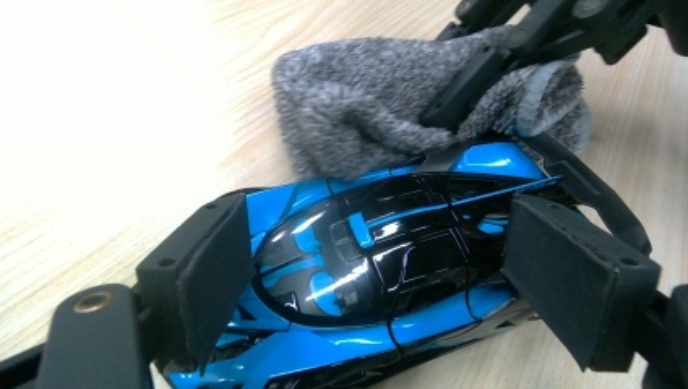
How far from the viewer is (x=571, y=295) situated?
6.9cm

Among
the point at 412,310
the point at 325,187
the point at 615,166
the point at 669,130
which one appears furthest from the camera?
the point at 669,130

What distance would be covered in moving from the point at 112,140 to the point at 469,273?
0.553 feet

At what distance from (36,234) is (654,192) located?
0.271m

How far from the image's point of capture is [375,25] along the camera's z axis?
10.39 inches

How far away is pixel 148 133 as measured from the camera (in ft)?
0.565

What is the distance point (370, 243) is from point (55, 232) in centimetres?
12.3

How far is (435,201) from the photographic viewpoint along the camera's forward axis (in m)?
0.111

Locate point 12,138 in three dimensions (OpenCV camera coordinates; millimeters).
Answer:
(-155, -26, 163)

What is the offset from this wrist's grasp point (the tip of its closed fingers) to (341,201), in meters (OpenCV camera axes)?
(-0.011, -0.005, 0.003)

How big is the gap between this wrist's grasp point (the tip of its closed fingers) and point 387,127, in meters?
0.036

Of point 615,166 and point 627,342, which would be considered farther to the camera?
point 615,166

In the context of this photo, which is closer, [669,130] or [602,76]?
[669,130]

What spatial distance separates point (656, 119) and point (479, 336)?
19.6 cm

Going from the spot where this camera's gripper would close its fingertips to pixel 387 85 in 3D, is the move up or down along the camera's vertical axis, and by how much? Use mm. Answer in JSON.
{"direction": "up", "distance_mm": 50}

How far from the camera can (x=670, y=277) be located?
13.6 cm

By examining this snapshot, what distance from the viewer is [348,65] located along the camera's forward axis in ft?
0.442

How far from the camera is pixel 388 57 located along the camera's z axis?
0.449 feet

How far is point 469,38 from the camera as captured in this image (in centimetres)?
14.2

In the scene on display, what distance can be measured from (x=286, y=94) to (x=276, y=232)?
0.052m

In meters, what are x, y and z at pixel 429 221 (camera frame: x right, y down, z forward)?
(0.025, 0.008, 0.106)

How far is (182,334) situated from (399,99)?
112mm

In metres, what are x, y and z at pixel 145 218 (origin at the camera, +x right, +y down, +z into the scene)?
(-0.080, 0.009, 0.141)

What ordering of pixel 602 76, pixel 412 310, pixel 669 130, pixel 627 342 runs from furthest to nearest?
pixel 602 76 → pixel 669 130 → pixel 412 310 → pixel 627 342

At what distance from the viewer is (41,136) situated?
166 mm

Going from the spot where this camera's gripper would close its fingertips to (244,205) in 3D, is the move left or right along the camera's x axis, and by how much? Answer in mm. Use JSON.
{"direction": "left", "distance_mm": 34}
